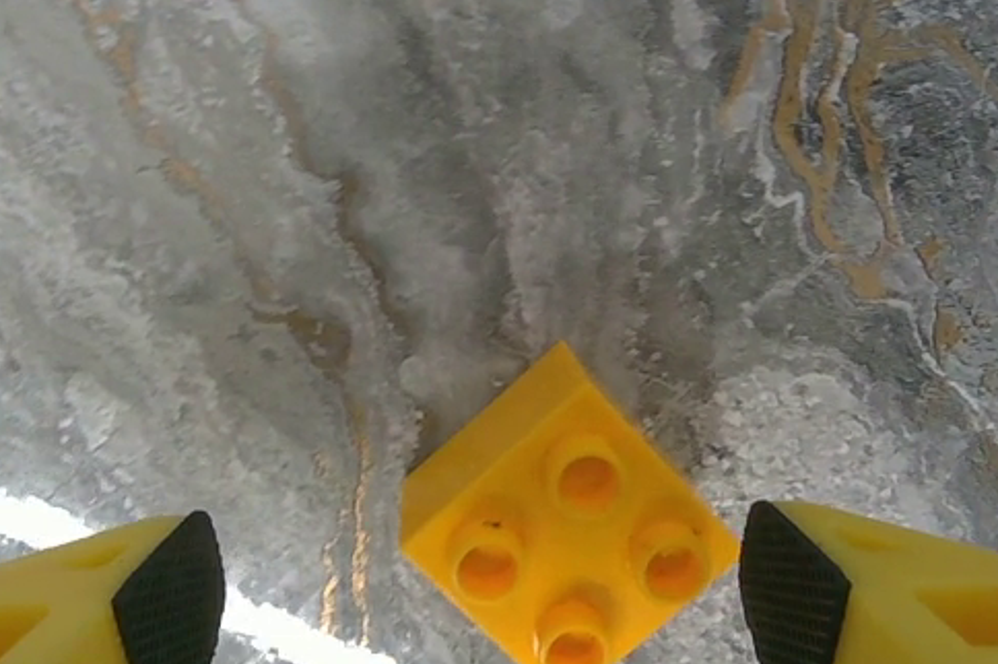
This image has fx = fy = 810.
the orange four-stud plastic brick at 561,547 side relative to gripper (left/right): Right.
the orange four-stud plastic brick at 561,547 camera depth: 4.0 in.
